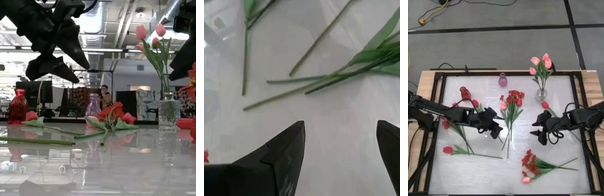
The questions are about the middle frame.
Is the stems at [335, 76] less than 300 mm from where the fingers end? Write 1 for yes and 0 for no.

1

